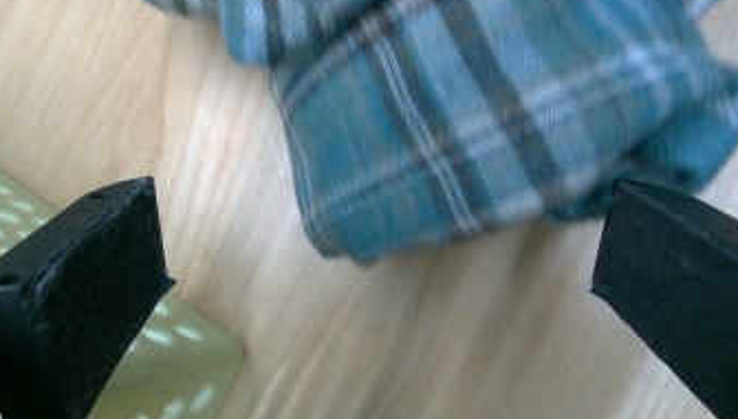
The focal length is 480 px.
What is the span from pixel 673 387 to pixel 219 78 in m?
0.180

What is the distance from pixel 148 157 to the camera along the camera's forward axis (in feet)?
0.621

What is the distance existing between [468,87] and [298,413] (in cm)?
12.3

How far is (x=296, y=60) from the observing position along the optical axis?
105 millimetres

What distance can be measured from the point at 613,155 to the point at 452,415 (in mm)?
97

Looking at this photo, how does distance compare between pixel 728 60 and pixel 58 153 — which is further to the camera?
pixel 58 153

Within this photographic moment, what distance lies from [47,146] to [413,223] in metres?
0.192

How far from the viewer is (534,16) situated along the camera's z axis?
0.278ft

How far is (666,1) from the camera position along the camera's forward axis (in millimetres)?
88

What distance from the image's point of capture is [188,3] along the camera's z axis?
0.435 ft

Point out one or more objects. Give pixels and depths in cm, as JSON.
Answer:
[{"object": "plaid shirt", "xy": [487, 87], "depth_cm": 8.6}]

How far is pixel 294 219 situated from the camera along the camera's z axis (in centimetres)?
16.9

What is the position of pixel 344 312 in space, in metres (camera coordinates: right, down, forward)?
(-0.008, 0.034, 0.160)

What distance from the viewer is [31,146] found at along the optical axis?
0.207 metres

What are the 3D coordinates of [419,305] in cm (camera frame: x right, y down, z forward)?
(1.6, 3.0, 15.4)

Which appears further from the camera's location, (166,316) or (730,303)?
(166,316)

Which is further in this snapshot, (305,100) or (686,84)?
(305,100)

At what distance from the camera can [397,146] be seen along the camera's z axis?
0.309ft
